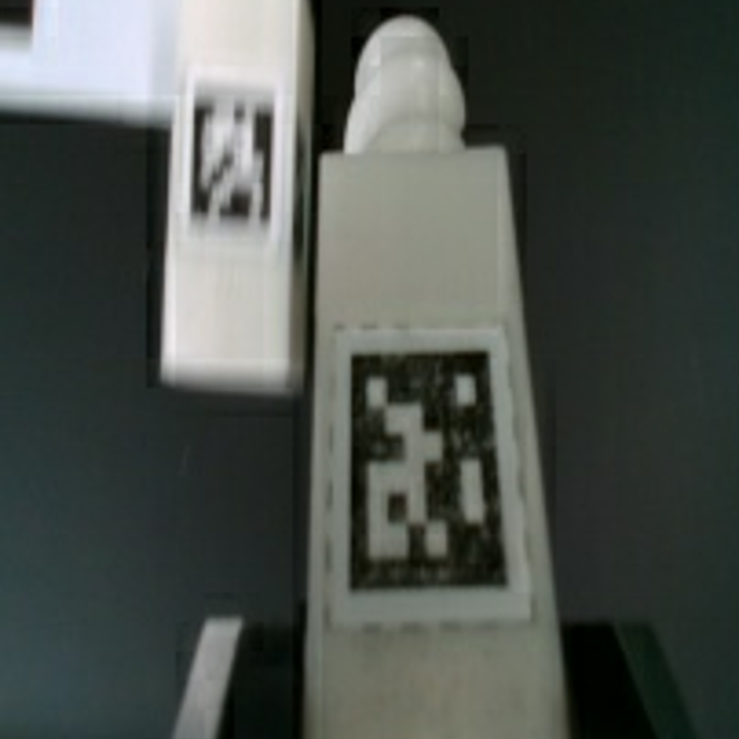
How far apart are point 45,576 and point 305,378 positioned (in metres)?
0.08

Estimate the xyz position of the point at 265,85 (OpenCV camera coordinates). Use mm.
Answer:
(-26, -40, 146)

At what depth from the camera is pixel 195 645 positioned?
17.4 cm

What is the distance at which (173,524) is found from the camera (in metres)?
0.17

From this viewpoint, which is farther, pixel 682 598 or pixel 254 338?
pixel 682 598

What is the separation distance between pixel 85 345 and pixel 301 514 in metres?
0.07

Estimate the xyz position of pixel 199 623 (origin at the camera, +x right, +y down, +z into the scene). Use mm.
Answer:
(-50, 42, 174)

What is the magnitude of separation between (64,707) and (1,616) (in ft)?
0.08

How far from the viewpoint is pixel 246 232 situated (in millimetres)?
145

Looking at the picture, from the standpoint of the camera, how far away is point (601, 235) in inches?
6.79

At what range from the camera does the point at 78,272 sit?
0.18 m

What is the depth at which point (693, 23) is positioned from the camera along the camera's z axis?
0.568 feet

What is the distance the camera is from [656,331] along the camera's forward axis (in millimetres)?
172

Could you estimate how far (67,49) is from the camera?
0.18 meters

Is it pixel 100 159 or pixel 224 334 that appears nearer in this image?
pixel 224 334

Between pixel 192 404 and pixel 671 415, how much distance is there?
144mm
